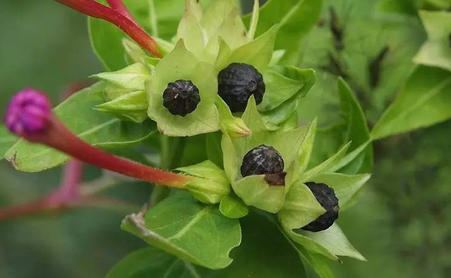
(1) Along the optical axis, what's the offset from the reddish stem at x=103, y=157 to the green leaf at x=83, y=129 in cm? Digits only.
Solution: 3.2
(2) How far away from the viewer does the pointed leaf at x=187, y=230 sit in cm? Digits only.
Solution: 17.7
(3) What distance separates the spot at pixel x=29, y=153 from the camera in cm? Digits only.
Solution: 18.8
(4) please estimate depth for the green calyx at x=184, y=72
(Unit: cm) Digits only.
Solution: 18.0
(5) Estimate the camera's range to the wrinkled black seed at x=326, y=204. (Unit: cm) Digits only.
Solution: 17.9
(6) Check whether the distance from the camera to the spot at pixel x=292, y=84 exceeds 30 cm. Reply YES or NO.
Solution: NO
